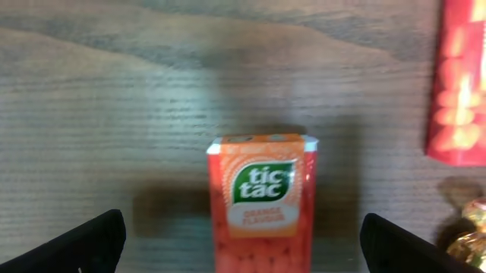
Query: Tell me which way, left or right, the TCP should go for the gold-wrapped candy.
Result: right
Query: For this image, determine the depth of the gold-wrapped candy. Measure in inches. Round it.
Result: 4 inches
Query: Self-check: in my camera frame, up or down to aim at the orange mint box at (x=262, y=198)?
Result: up
